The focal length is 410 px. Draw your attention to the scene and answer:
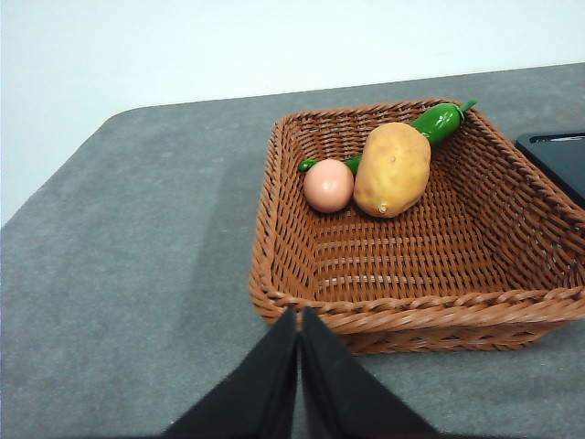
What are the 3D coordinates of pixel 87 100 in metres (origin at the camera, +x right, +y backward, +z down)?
(-0.352, -0.694, -0.199)

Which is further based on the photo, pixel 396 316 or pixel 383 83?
pixel 383 83

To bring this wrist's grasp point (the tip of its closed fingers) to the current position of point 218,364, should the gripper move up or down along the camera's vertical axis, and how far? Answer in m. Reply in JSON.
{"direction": "down", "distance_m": 0.059}

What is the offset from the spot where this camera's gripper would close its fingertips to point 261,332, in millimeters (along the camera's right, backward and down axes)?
(-26, -150, 44)

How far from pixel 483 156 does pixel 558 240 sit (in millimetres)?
120

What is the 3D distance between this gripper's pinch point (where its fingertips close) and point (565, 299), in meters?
0.140

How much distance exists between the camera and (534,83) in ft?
2.110

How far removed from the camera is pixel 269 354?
0.305 ft

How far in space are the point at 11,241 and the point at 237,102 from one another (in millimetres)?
407

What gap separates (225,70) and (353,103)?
0.725 feet

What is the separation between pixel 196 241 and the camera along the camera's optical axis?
366mm

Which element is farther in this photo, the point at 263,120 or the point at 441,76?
the point at 441,76

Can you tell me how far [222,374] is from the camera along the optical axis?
249mm

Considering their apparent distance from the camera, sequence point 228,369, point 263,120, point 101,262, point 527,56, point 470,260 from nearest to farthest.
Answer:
point 228,369
point 470,260
point 101,262
point 263,120
point 527,56

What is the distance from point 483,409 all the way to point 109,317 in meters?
0.246

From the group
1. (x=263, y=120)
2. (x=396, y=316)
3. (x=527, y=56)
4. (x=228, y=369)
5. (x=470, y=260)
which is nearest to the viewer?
(x=396, y=316)

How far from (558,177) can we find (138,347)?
390mm

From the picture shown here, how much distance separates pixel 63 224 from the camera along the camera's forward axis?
409mm

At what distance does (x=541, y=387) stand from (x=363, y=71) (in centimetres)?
58.9

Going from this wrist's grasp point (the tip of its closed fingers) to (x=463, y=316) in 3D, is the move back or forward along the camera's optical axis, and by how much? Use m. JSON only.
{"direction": "forward", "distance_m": 0.068}

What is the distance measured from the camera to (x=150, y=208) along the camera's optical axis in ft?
1.382

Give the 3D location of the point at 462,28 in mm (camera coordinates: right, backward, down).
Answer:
(263, -675, -309)

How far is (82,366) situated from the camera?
0.863 ft

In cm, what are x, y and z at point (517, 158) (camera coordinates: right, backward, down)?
(16.0, -30.5, -4.5)

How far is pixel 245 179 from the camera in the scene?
457 mm

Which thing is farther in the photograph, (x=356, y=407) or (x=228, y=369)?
(x=228, y=369)

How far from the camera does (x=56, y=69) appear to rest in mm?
664
